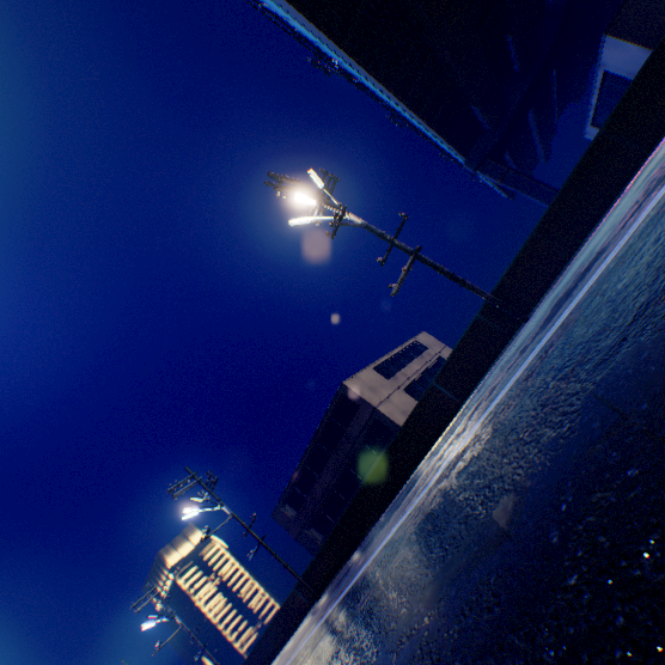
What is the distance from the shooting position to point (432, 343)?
41.5 meters

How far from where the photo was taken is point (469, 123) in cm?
3826

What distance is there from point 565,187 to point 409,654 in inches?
467

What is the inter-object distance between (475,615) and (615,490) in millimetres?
664

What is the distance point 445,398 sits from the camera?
13188 mm

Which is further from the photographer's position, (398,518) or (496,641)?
(398,518)

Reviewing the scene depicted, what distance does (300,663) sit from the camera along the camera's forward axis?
566 cm

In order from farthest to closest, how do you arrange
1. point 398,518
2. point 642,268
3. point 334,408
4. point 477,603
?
1. point 334,408
2. point 398,518
3. point 642,268
4. point 477,603

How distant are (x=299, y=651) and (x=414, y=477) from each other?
17.3 feet

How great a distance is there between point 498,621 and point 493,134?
1925 inches

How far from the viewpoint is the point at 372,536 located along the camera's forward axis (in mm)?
11007

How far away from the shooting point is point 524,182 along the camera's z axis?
136ft

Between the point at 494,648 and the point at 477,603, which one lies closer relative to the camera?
the point at 494,648

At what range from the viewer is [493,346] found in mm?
12056

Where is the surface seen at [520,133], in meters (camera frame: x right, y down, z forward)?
(27.69, -28.90, 56.59)

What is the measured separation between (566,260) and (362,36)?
17.1 meters

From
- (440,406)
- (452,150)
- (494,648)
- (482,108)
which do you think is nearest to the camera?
(494,648)

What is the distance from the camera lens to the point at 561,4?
36734mm

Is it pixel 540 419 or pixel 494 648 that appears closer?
pixel 494 648

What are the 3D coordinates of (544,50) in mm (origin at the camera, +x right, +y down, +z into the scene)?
(20746, -27235, 37969)

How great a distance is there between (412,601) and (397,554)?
1.94 meters

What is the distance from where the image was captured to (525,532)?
1.32 metres

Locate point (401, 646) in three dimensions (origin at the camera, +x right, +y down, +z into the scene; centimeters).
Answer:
(33, 151, 176)
